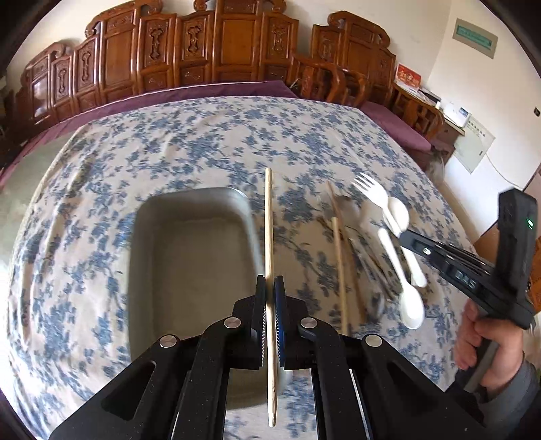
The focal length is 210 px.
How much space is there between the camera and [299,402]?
0.150 meters

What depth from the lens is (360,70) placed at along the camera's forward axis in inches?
40.09

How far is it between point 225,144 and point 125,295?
0.306 m

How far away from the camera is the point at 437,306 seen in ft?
0.741

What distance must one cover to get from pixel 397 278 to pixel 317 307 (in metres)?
0.129

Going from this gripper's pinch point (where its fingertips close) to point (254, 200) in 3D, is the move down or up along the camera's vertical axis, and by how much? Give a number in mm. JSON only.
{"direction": "up", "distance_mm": 77}

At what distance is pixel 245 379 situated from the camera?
16.1cm

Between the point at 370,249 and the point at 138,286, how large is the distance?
11.27 inches

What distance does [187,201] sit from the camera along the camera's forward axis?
22.1 cm

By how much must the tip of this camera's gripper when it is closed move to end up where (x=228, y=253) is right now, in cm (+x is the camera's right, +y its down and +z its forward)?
(-4.8, -0.9, 10.4)

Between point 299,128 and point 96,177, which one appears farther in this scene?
point 299,128

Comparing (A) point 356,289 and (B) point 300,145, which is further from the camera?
(B) point 300,145

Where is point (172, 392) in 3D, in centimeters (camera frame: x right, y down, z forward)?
(-3.2, 5.3, 4.7)

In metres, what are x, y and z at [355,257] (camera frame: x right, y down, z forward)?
(0.113, 0.035, 0.258)

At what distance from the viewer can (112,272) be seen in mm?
195

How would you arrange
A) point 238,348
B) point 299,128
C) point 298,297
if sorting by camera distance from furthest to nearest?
point 299,128 → point 298,297 → point 238,348

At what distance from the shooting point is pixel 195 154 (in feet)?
1.103

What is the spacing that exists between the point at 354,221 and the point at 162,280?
27.0 cm

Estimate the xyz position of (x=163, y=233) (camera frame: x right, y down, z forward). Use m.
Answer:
(-0.131, 0.004, 0.233)

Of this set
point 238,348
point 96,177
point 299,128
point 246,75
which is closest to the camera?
point 238,348

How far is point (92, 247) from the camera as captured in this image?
8.11 inches

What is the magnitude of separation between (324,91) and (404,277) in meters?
0.827

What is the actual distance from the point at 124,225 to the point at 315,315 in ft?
0.877

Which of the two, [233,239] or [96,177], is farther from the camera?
[96,177]

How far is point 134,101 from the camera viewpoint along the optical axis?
29.65 inches

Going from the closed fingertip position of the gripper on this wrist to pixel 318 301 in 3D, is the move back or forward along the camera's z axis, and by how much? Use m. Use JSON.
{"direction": "forward", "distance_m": 0.087}

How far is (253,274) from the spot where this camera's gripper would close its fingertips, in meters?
0.097
